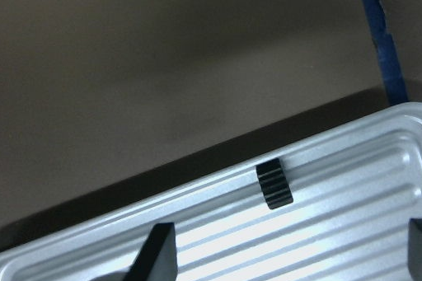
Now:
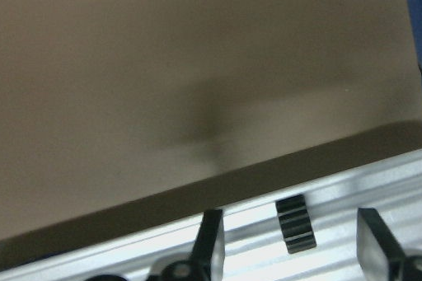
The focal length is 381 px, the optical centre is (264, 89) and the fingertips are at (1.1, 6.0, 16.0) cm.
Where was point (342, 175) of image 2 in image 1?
[312, 139]
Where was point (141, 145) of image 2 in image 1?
[137, 127]
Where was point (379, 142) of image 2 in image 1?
[344, 110]
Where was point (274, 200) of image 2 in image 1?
[254, 165]
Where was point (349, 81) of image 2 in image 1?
[313, 58]
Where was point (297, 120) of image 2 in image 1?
[271, 96]
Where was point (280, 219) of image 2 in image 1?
[260, 180]
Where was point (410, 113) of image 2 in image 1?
[369, 82]
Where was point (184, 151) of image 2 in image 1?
[174, 129]
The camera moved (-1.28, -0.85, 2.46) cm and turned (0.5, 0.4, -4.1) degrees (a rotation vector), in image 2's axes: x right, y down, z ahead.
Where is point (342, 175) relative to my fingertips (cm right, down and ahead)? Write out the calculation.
In image 1: (312, 139)
Lens distortion: small
With the camera's turn undone = (312, 139) rotated by (-0.5, -0.4, 4.1) degrees = (306, 146)
Disparity in x = 306 - 342 = -36 px
Pixels from centre = 306 - 264 = 42 px
Depth = (focal length * move right - pixels from centre * move ahead) / disparity = (381 * (-1.28) - 42 * 2.46) / (-36) = (-487.68 - 103.32) / (-36) = -591 / (-36) = 16.4 cm
Right of the camera = (x - centre x) * depth / focal length = (342 - 264) * 16.4 / 381 = 3.4 cm
Down from the camera = (y - centre y) * depth / focal length = (175 - 89) * 16.4 / 381 = 3.7 cm
From the fingertips = (right, down, depth) - fingertips = (3.4, 3.7, 16.4) - (1.1, 6.0, 16.0) = (2.3, -2.3, 0.4) cm
Between the fingers? no
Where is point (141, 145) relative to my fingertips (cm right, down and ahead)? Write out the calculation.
In image 1: (137, 127)
Lens distortion: small
With the camera's turn undone = (137, 127) rotated by (-0.5, -0.4, 4.1) degrees = (131, 121)
Disparity in y = 121 - 145 = -24 px
Pixels from centre = 121 - 89 = 32 px
Depth = (focal length * move down - pixels from centre * move ahead) / disparity = (381 * (-0.85) - 32 * 2.46) / (-24) = (-323.85 - 78.72) / (-24) = -402.57 / (-24) = 16.8 cm
Right of the camera = (x - centre x) * depth / focal length = (141 - 264) * 16.8 / 381 = -5.4 cm
Down from the camera = (y - centre y) * depth / focal length = (145 - 89) * 16.8 / 381 = 2.5 cm
From the fingertips = (right, down, depth) - fingertips = (-5.4, 2.5, 16.8) - (1.1, 6.0, 16.0) = (-6.5, -3.5, 0.8) cm
Between the fingers? no
